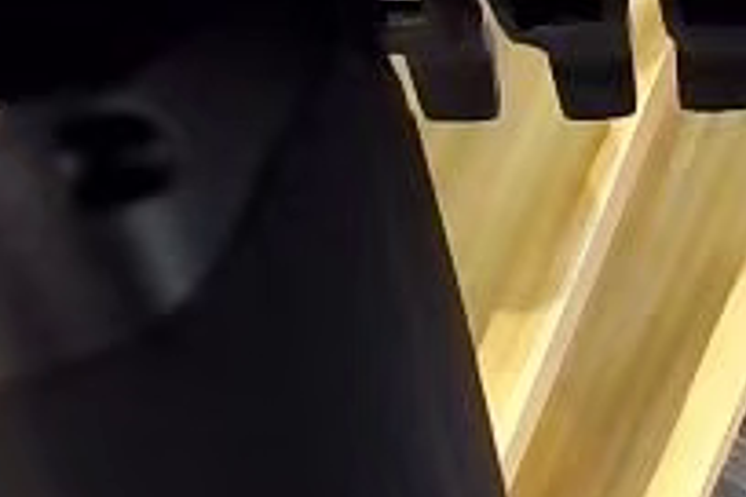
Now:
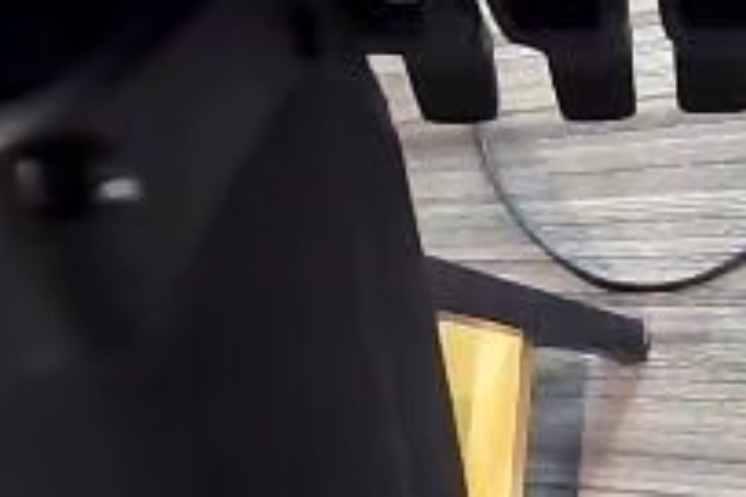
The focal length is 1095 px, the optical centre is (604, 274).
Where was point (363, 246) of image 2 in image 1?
on the gripper
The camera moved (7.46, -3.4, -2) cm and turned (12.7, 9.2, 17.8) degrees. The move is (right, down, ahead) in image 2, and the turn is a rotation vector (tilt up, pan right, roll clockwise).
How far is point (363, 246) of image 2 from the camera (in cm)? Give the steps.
In image 1: it moves with the camera, so can't triangulate
Estimated depth ≈ 6.4 cm
